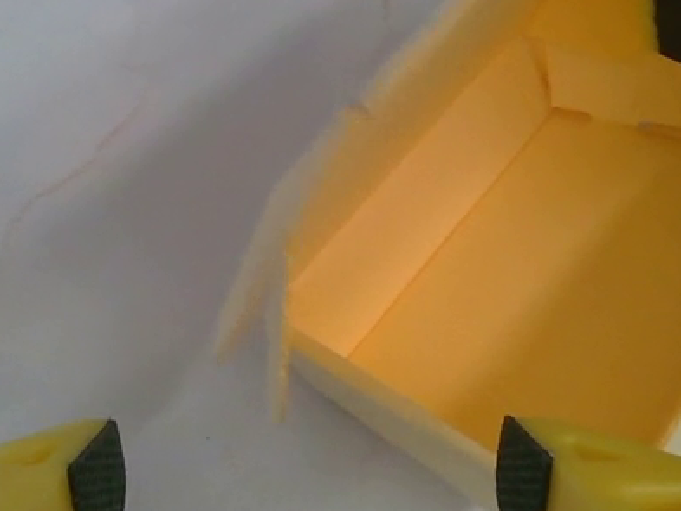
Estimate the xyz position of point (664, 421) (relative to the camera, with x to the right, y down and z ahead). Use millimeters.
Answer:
(96, 49, 212)

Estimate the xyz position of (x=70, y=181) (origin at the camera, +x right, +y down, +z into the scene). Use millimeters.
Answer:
(-112, -31, 275)

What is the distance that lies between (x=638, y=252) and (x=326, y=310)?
0.351 feet

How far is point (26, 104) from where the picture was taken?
0.293 meters

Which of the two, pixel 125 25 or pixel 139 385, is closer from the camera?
pixel 139 385

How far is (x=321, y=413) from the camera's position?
232 millimetres

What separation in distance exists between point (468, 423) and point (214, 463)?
0.084 metres

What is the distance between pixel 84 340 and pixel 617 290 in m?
0.187

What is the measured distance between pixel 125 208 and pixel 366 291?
0.342 feet

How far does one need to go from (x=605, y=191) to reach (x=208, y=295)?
14.8cm

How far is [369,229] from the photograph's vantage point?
0.235 meters

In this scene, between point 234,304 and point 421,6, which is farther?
point 421,6

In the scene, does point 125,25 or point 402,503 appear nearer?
point 402,503

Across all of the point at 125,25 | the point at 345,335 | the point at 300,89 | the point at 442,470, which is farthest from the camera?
the point at 125,25

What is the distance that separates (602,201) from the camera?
245 millimetres

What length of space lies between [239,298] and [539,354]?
0.103 metres

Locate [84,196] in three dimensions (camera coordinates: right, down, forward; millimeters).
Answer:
(-105, -24, 271)

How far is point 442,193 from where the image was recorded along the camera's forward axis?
0.246 meters

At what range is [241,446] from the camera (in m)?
0.229

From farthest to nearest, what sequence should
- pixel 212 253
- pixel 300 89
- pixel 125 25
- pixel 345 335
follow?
pixel 125 25, pixel 300 89, pixel 212 253, pixel 345 335

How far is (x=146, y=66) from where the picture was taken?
297mm

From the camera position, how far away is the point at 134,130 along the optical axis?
0.283 meters

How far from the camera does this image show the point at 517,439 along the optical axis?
0.090 meters
